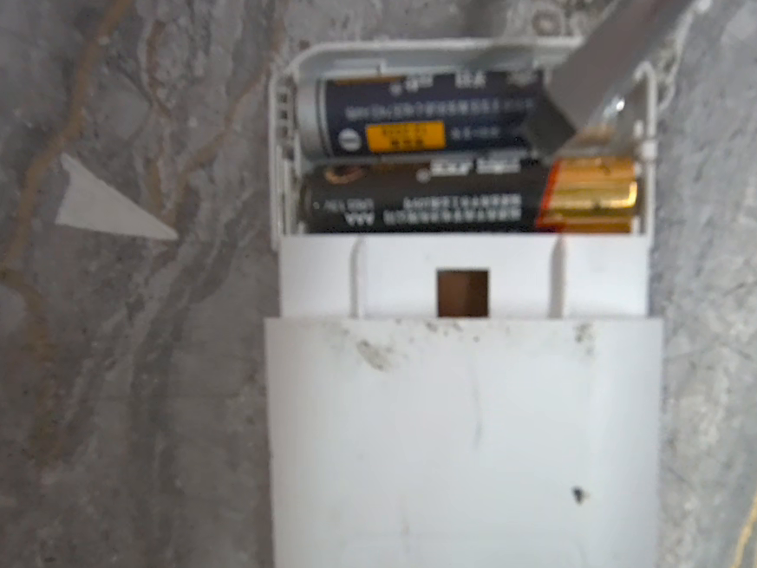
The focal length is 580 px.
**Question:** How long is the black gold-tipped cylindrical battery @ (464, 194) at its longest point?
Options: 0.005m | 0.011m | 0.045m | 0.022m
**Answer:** 0.045m

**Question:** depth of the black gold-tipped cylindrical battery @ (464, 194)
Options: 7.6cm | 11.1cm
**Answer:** 7.6cm

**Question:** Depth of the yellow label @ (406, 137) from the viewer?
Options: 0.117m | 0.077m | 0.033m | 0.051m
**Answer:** 0.077m

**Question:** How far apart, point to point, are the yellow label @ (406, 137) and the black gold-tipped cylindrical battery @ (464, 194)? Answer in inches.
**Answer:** 0.4in

